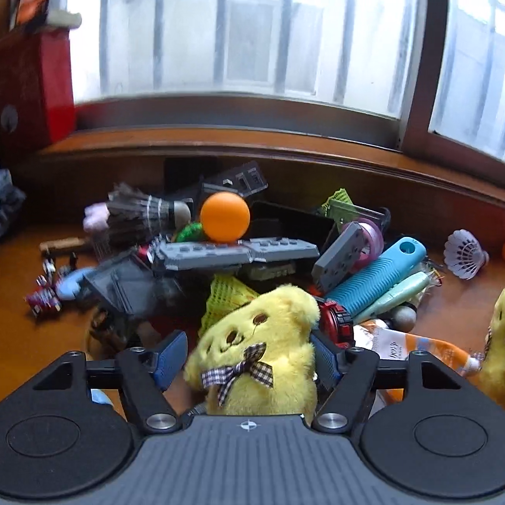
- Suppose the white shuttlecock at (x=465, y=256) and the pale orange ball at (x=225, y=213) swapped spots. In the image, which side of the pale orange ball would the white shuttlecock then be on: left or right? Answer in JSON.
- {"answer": "left"}
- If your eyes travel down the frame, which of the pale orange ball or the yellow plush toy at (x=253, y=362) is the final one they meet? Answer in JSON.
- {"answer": "the yellow plush toy"}
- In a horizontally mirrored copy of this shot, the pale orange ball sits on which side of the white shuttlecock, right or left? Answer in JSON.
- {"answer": "right"}
